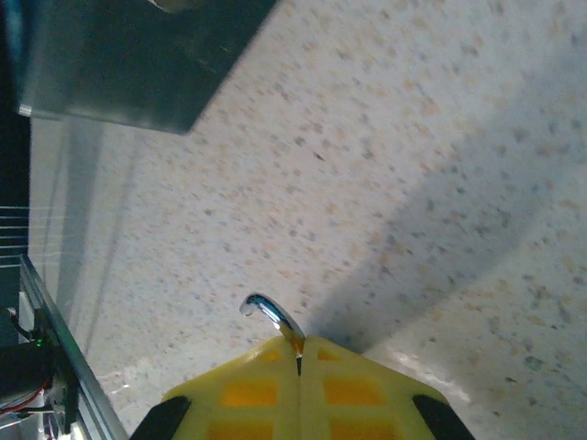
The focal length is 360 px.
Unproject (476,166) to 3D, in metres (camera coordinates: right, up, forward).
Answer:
(0.046, 0.015, 0.091)

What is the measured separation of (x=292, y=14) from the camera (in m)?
0.138

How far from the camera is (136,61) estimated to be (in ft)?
0.472

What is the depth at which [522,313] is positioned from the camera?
8.3 cm

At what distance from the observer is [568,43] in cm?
7.7

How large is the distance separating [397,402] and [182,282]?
165 millimetres

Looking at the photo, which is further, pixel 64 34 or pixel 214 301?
pixel 214 301

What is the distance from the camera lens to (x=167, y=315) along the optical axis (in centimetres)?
21.9

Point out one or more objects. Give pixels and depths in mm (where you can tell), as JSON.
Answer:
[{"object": "table", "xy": [413, 137], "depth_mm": 103}, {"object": "padlock", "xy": [268, 313]}]

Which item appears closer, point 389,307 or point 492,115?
point 492,115

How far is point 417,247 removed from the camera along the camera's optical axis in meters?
0.102

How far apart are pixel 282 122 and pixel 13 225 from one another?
71.7 cm

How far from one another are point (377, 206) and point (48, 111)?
14.1cm

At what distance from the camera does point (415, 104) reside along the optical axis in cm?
10.2

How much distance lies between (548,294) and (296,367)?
0.192 feet

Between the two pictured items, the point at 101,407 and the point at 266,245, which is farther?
the point at 101,407

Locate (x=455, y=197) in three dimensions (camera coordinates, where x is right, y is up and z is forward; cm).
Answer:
(4.2, 0.7, 9.4)

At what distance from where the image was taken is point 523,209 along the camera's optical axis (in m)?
0.083
